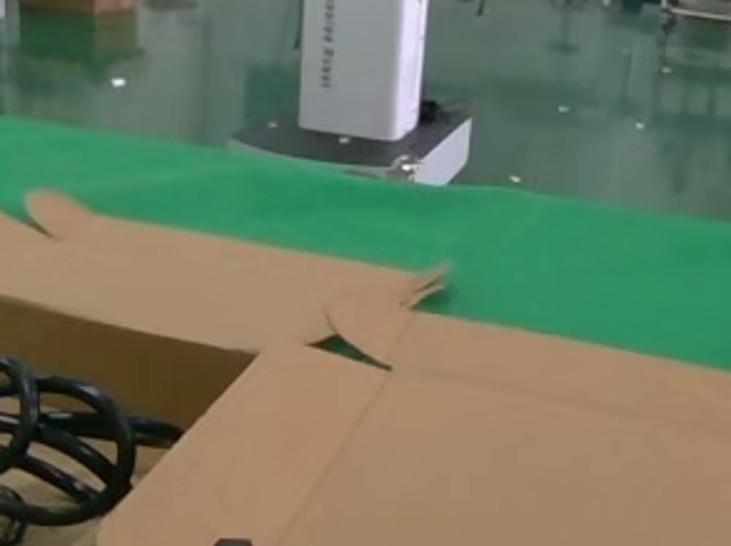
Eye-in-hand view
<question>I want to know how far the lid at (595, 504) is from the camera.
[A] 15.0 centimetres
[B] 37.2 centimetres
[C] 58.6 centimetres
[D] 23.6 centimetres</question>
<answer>B</answer>
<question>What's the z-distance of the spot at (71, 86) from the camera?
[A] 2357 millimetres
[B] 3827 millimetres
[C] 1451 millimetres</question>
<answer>B</answer>
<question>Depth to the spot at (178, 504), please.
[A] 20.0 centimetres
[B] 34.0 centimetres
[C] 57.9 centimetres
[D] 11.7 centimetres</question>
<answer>B</answer>
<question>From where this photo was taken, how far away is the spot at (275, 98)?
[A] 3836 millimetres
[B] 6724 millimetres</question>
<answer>A</answer>
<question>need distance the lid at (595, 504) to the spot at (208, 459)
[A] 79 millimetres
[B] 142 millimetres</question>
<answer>B</answer>
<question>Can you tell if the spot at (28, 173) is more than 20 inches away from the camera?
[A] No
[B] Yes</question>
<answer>B</answer>
